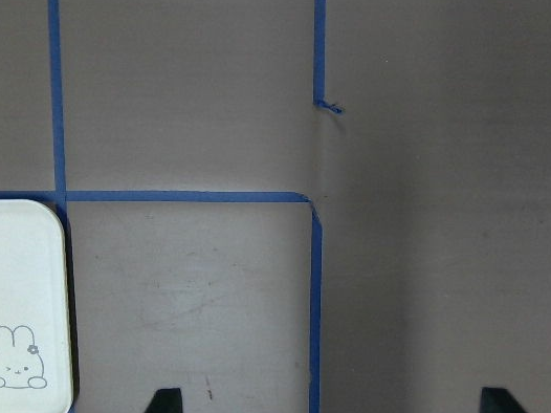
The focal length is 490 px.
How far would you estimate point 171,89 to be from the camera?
1.485 feet

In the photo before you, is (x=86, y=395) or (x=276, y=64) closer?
(x=276, y=64)

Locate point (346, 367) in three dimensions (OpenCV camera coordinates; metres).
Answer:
(0.069, 0.157, 0.466)

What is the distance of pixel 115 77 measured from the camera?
45.4cm

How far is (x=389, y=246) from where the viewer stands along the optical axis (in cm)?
45.5

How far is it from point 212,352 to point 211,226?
12.3 centimetres

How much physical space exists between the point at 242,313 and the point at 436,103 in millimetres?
268

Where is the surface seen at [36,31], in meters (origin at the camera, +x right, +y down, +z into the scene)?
(-0.216, -0.157, 0.454)

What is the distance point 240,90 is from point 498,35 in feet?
0.784

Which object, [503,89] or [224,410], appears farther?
[224,410]

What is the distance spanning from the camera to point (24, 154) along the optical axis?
0.463 m

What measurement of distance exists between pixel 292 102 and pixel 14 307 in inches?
12.95

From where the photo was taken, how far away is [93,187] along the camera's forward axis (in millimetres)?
463

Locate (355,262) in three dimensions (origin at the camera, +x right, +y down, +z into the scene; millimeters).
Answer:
(76, 53, 457)

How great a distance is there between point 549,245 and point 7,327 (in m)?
0.524

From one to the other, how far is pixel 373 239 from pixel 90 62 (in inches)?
12.06

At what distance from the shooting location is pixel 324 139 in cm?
45.0

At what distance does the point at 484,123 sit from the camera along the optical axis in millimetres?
442

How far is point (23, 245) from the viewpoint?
46.7cm

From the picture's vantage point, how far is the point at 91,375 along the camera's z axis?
477mm
